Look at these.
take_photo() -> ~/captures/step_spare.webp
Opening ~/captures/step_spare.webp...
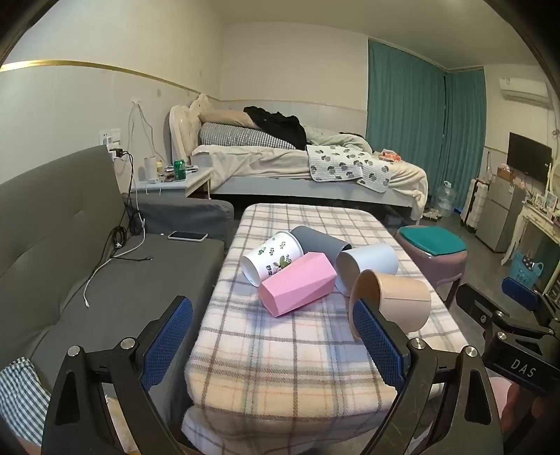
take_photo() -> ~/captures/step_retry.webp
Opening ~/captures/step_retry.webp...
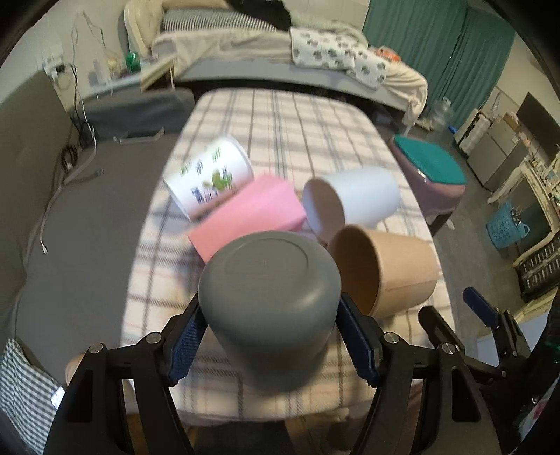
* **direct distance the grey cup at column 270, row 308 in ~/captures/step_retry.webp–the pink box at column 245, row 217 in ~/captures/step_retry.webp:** 107 millimetres
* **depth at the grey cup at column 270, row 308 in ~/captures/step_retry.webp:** 80 millimetres
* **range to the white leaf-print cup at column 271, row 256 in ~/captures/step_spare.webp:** 319 millimetres
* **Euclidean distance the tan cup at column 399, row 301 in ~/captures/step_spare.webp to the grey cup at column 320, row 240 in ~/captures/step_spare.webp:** 165 millimetres
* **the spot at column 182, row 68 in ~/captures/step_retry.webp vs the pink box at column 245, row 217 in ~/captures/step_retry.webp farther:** the spot at column 182, row 68 in ~/captures/step_retry.webp
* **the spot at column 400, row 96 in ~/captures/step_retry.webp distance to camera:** 1093 millimetres
